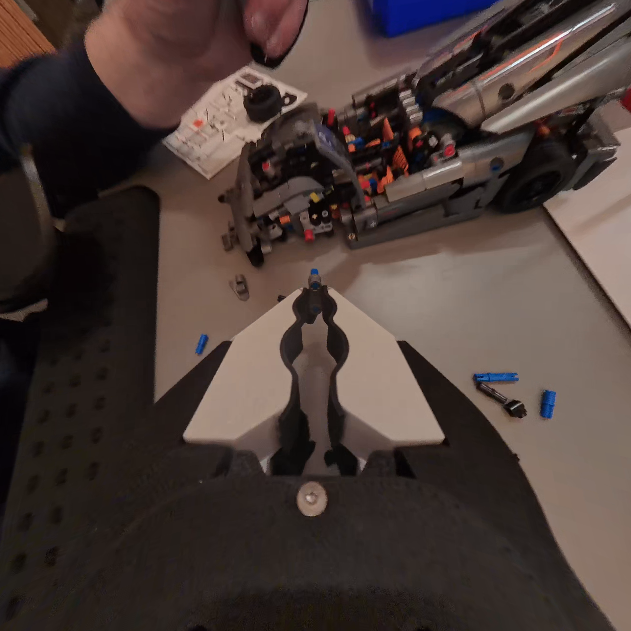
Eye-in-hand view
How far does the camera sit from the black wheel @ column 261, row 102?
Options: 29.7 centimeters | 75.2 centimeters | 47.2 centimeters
29.7 centimeters

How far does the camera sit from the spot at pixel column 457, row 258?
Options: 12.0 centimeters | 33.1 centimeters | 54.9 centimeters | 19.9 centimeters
19.9 centimeters

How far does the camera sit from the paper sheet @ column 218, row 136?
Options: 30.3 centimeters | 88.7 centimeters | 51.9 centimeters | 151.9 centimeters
30.3 centimeters

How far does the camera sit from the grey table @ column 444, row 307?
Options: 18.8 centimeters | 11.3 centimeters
18.8 centimeters

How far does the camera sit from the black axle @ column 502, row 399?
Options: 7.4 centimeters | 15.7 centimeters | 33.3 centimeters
15.7 centimeters

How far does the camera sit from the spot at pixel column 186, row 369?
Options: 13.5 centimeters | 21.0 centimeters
21.0 centimeters

